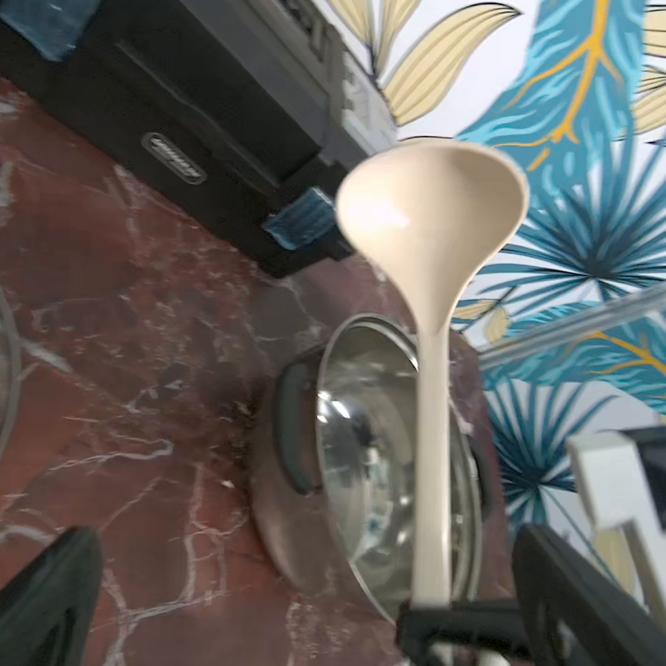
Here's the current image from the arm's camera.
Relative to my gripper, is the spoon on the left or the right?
right
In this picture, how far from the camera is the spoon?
23.7 centimetres
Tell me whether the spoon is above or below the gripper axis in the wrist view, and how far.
1.9 centimetres up
